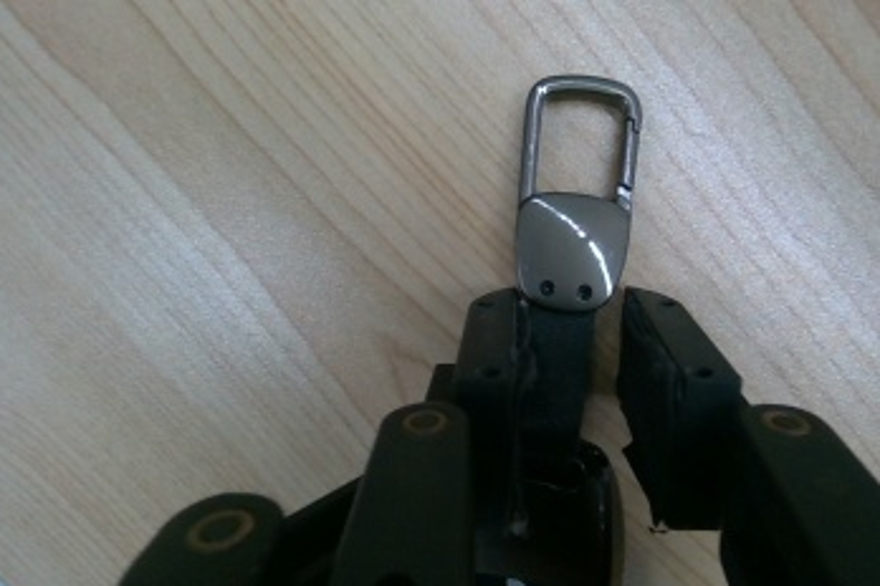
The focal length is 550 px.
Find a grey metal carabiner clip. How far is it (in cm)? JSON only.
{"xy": [572, 228], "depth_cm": 9.9}
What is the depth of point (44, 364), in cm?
11.2
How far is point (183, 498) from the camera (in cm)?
11.5
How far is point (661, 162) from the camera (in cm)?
10.6
